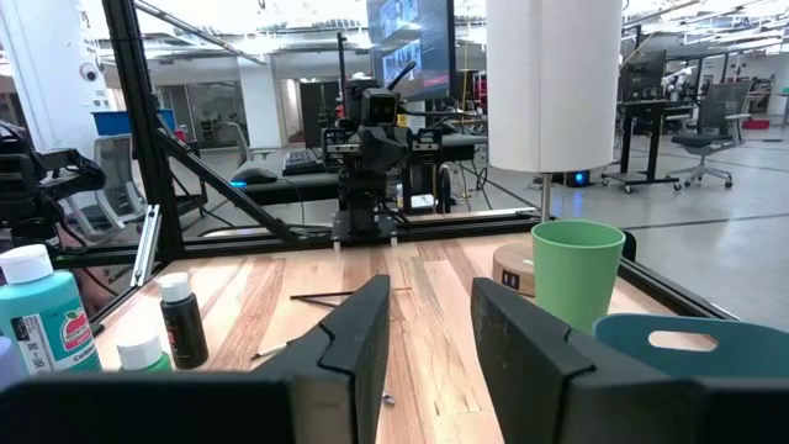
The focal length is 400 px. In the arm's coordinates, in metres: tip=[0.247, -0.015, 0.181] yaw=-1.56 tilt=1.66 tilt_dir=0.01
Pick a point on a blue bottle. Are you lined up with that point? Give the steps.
Blue bottle: at (44, 324)
Spot straight below the gripper: below the picture
Error right in the picture ≈ -0.285 m
Error up in the picture ≈ 0.172 m
Picture right, in the arm's axes = (cos(yaw), sin(yaw)) = (cos(-1.56), sin(-1.56)) = (0.011, -1.000)
Picture up, in the arm's axes = (-sin(yaw), cos(yaw)) = (1.000, 0.011)
Move = error right × picture right + error up × picture up = -0.285 × (0.011, -1.000) + 0.172 × (1.000, 0.011) = (0.169, 0.287) m
Goal = tip + move = (0.247, -0.015) + (0.169, 0.287) = (0.416, 0.272) m
Length of the move = √(0.169² + 0.287²) = 0.333 m
Lined up (within 0.02 m)? 0.333 ≥ 0.02, so no
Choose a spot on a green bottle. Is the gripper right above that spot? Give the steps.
Green bottle: at (143, 358)
Spot straight below the gripper: below the picture
Error right in the picture ≈ -0.202 m
Error up in the picture ≈ 0.155 m
Picture right, in the arm's axes = (cos(yaw), sin(yaw)) = (cos(-1.56), sin(-1.56)) = (0.011, -1.000)
Picture up, in the arm's axes = (-sin(yaw), cos(yaw)) = (1.000, 0.011)
Move = error right × picture right + error up × picture up = -0.202 × (0.011, -1.000) + 0.155 × (1.000, 0.011) = (0.153, 0.204) m
Goal = tip + move = (0.247, -0.015) + (0.153, 0.204) = (0.400, 0.189) m
Length of the move = √(0.153² + 0.204²) = 0.255 m
Lined up (within 0.02 m)? 0.255 ≥ 0.02, so no
